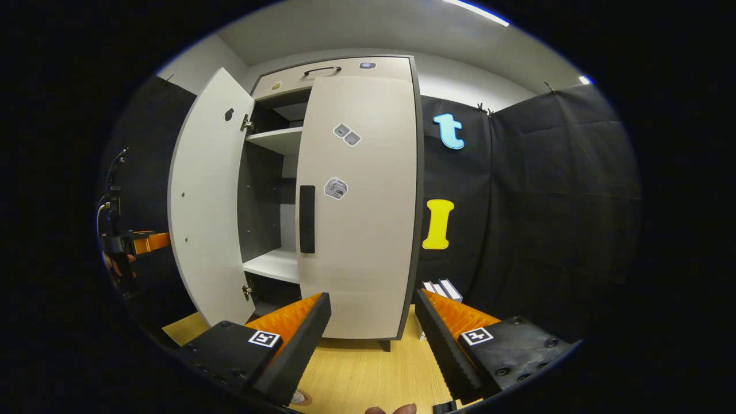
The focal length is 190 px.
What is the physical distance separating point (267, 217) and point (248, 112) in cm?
43.1

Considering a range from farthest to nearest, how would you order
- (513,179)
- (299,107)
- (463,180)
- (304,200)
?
(463,180)
(513,179)
(299,107)
(304,200)

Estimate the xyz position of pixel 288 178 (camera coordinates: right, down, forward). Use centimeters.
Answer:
(-34.3, -15.8, 72.0)

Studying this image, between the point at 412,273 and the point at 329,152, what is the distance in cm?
36.2

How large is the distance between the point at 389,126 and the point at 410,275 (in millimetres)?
389

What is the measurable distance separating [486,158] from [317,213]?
1.092 metres

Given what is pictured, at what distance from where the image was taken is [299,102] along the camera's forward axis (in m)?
0.481

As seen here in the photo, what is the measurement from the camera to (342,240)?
395 millimetres

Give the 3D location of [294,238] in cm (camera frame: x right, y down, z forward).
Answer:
(-32.4, 13.2, 74.4)

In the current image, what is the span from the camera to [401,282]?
40.0 centimetres

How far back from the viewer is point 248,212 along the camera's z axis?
1.621ft

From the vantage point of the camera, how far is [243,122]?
38.4 centimetres

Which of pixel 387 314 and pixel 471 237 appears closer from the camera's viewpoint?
pixel 387 314

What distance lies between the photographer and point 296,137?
0.478m

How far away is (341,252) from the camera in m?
0.397

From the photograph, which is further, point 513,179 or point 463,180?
point 463,180

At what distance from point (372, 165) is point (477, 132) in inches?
40.28

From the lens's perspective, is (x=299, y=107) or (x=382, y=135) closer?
(x=382, y=135)

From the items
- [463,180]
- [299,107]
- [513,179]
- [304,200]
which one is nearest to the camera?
[304,200]

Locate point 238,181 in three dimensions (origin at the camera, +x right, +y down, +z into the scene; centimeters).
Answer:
(-37.6, -9.8, 43.0)

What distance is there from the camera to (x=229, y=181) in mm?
385

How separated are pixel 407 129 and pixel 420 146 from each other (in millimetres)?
52

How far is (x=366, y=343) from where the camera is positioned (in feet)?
1.653
